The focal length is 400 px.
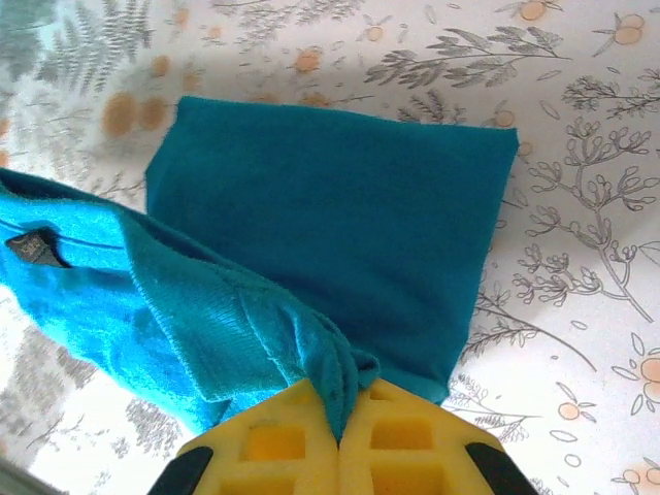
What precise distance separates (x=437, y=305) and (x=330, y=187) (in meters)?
0.088

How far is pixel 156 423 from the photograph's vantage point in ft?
0.974

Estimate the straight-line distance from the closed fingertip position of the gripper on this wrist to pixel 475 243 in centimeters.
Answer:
13.5

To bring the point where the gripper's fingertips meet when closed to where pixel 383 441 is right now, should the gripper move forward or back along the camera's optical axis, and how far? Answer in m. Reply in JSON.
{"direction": "back", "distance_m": 0.021}

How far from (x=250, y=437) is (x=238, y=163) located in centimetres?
21.4

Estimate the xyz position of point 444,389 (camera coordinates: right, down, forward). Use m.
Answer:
(0.057, 0.072, 0.204)

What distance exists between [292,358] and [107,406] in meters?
0.306

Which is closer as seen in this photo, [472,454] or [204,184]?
[472,454]

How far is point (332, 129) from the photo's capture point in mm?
235

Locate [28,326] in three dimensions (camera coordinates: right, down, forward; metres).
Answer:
(-0.283, 0.074, 0.370)

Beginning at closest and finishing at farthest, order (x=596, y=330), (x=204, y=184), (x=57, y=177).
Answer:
(x=596, y=330)
(x=204, y=184)
(x=57, y=177)

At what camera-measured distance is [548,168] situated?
0.205 metres

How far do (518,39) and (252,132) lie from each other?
0.163m

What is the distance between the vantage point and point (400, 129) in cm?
21.9

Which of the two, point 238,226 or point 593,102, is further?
point 238,226

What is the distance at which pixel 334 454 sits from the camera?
0.062 m

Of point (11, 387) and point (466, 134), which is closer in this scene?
point (466, 134)

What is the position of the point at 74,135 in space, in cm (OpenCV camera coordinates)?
(-23.8, -10.3, 36.6)

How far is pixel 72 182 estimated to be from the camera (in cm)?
36.1

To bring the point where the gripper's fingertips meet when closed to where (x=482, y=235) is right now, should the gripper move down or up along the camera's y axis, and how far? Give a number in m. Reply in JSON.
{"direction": "up", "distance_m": 0.041}

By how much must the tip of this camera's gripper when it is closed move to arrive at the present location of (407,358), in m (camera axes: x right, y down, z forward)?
(0.036, 0.019, 0.105)

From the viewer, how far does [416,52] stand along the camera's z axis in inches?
9.44

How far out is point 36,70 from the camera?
40.0 cm

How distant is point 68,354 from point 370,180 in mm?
305

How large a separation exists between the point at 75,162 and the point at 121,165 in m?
0.062

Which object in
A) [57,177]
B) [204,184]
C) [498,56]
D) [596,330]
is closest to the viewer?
[596,330]

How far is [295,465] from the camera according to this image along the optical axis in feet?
0.198
